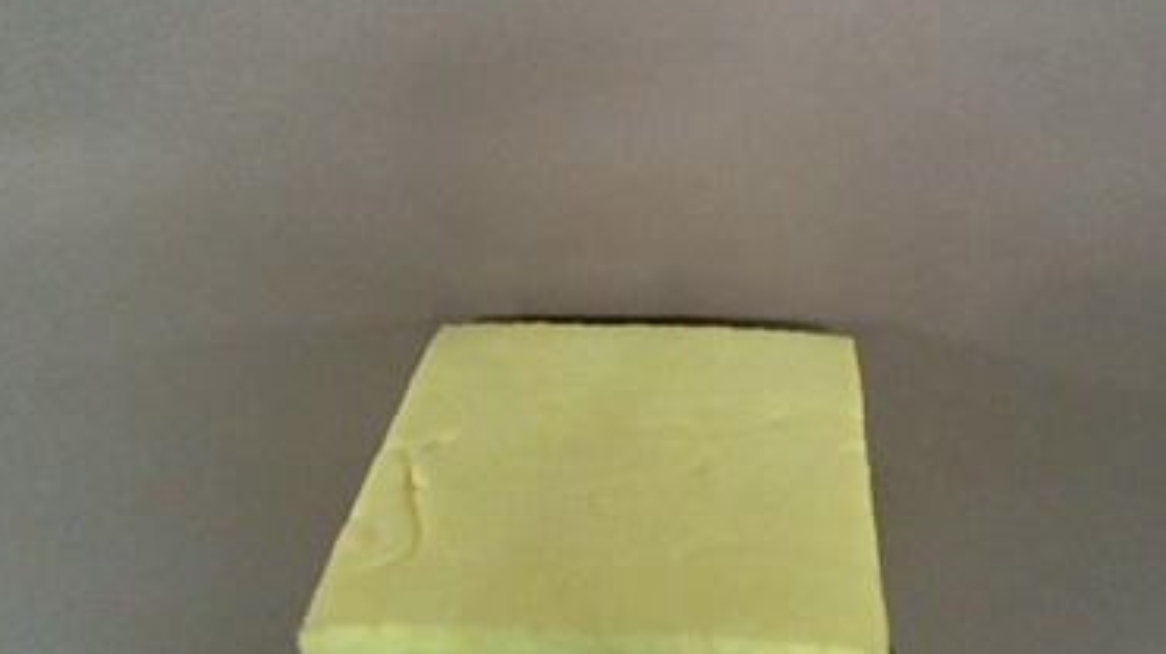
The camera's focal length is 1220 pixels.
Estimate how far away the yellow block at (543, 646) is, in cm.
11.6
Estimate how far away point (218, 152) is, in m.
0.165
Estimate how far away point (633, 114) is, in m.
0.164
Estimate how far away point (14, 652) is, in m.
0.201
